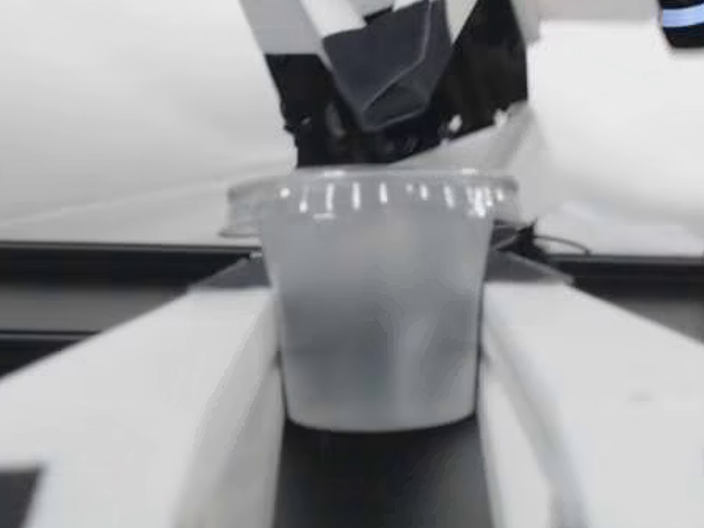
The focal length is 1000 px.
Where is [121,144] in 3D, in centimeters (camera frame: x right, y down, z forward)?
(-20.1, -10.4, 87.8)

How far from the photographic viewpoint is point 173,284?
74.7 cm

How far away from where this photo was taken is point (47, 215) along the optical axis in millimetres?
889

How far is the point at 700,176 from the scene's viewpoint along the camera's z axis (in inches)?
32.42

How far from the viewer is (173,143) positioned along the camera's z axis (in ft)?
2.90

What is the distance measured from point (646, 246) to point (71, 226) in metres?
0.50

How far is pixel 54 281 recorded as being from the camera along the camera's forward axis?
29.26 inches

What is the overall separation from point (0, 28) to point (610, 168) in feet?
1.71

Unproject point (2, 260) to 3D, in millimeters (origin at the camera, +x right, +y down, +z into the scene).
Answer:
(-264, -3, 769)

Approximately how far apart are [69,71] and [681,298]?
0.53 meters

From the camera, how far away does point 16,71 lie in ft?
2.76

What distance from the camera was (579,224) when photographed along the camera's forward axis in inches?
34.01

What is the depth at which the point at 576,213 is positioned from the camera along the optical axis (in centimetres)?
86.2

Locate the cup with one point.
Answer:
[378, 321]

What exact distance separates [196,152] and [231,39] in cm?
10.5
